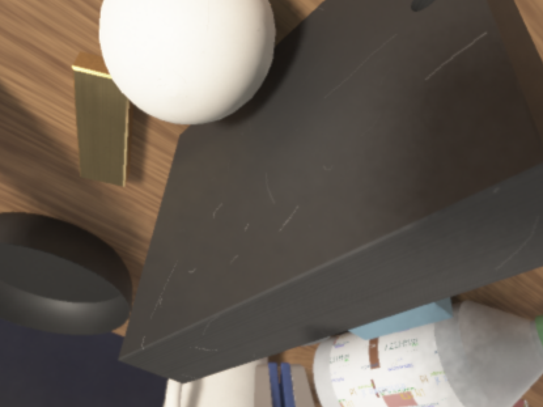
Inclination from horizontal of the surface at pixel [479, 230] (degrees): 0 deg
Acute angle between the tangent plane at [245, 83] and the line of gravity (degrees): 41 deg
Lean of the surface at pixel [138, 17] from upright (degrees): 42 deg
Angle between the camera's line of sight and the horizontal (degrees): 39 deg
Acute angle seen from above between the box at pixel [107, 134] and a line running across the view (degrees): 75 deg
